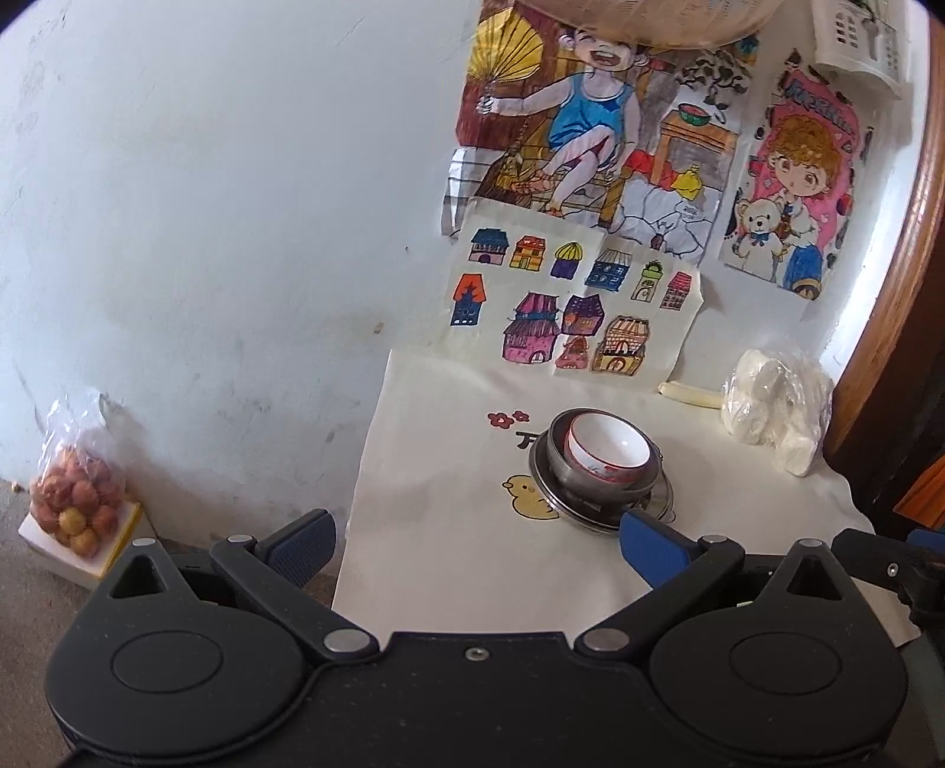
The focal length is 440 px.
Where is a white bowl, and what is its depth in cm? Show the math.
Location: (602, 443)
Opposite edges: (569, 428), (645, 466)
Size in pixels = sqrt((645 - 569)**2 + (466 - 428)**2) = 85 px
Physical size ~ 8.4 cm
Distance from the camera = focal length * physical size / size in pixels = 440 * 8.4 / 85 = 43.5 cm
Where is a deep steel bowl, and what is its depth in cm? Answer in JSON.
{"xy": [579, 481], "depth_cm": 39.9}
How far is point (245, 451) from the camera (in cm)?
72.9
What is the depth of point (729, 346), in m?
0.633
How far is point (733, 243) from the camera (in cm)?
53.0
